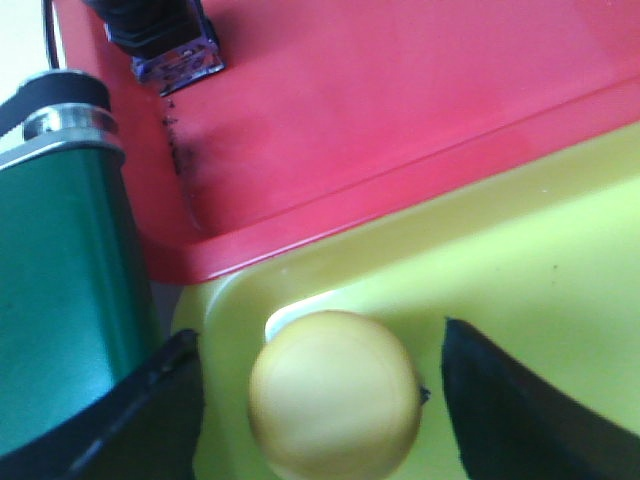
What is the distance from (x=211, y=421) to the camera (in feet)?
0.515

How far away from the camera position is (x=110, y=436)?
0.072m

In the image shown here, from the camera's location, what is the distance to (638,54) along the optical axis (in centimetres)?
19.5

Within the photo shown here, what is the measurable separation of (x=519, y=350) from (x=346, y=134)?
107 mm

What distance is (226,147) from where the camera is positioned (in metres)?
0.215

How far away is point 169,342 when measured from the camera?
104 mm

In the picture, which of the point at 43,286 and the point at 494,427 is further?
the point at 43,286

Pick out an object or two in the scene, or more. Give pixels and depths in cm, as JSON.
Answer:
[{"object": "red tray", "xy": [400, 111], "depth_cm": 20.7}, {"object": "yellow button", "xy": [336, 394], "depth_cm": 10.7}, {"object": "yellow tray", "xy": [520, 300], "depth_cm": 18.0}]

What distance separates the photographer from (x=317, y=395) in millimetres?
108

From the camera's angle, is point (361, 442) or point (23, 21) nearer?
point (361, 442)

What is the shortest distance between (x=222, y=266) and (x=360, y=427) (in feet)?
0.270

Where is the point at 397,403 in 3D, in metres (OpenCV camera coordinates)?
(0.017, 0.037, 0.105)

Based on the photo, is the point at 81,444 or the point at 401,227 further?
the point at 401,227

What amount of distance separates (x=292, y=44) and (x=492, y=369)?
0.179 meters

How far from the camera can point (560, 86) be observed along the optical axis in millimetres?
197

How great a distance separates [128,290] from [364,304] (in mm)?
88

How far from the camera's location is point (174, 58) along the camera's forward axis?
0.204 meters

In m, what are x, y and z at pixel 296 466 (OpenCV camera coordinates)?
(-0.004, 0.050, 0.104)
